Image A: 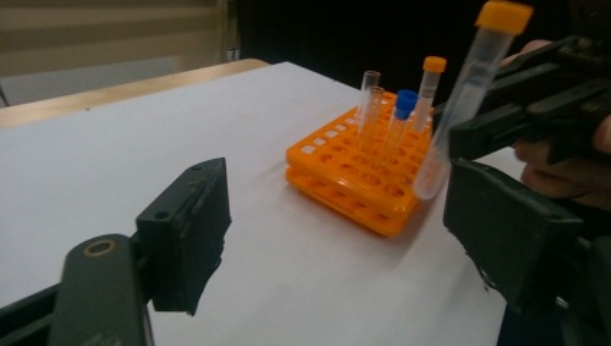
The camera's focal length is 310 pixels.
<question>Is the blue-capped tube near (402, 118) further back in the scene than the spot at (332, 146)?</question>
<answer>Nope.</answer>
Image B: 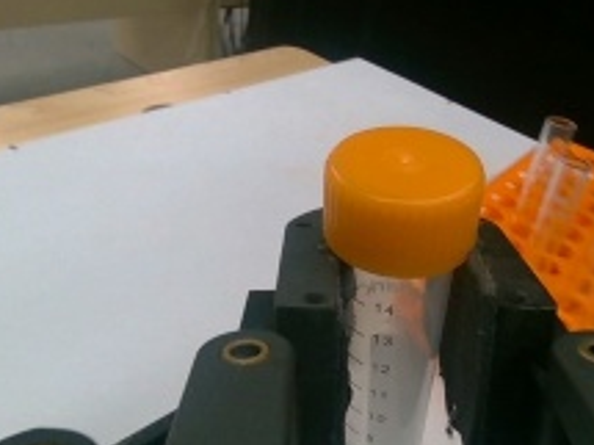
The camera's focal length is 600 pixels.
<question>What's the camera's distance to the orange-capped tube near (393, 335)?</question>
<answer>8.9cm.</answer>
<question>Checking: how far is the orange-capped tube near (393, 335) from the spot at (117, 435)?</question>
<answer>20.6cm.</answer>
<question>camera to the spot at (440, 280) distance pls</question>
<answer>8.6cm.</answer>
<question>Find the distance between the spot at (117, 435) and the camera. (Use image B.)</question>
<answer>25.8cm.</answer>
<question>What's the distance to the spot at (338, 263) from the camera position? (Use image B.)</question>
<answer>8.7cm.</answer>
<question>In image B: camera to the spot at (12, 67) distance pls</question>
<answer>212.2cm.</answer>
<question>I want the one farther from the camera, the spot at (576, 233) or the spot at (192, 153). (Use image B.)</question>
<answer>The spot at (192, 153).</answer>
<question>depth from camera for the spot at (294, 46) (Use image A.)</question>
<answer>146.5cm.</answer>
